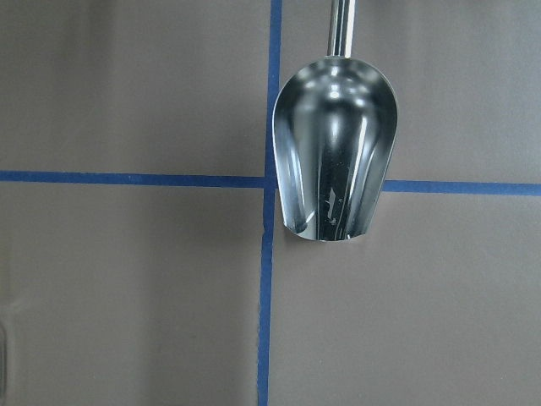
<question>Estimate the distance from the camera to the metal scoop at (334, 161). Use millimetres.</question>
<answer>317</answer>
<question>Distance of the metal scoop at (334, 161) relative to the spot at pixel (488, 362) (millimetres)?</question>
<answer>218</answer>
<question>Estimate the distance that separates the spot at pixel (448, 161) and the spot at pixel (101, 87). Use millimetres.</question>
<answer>317</answer>
